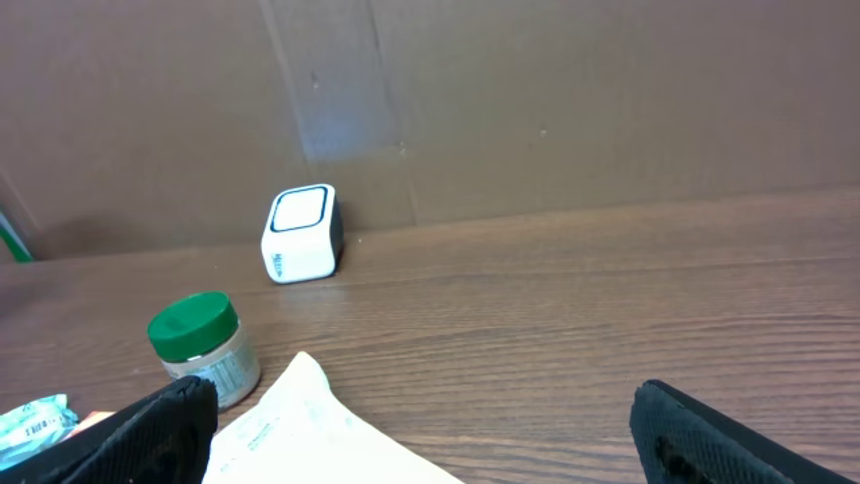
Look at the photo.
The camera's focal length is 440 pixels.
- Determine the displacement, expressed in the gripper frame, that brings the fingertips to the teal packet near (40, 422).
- Left by 12.7 in; down by 8.6 in; forward by 7.5 in.
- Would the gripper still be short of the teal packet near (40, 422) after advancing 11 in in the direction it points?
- No.
